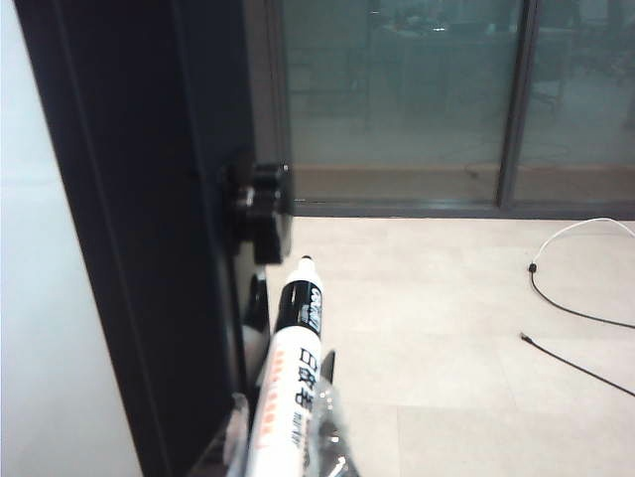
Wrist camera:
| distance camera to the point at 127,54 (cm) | 7.0 |
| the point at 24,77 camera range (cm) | 8.6 |
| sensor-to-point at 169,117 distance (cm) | 7.4 |
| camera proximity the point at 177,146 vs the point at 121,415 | point at 177,146 |
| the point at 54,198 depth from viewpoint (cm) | 9.8 |
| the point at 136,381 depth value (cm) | 10.6 |
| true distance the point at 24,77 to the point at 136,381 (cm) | 6.9 |
